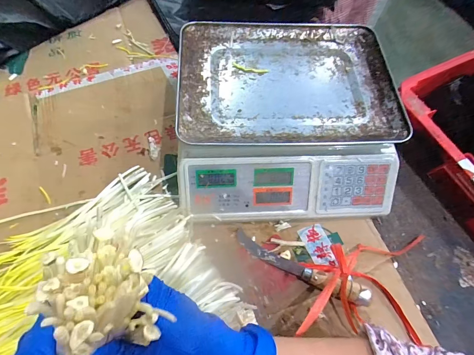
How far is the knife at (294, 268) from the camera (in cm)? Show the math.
Opposite edges: (237, 240), (371, 300)
Real span across the view ≈ 21.1 cm
Apparent span = √((371 − 237)² + (300 − 240)²) = 147 px
Focal length ≈ 280 px
Distance from the camera = focal length × real span ÷ apparent span = 280 × 21.1 ÷ 147 = 40.2 cm
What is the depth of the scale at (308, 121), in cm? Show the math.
Opposite edges: (175, 127), (412, 127)
Real span across the view ≈ 38.9 cm
Apparent span = 412 − 175 = 237 px
Distance from the camera = focal length × real span ÷ apparent span = 280 × 38.9 ÷ 237 = 46.0 cm
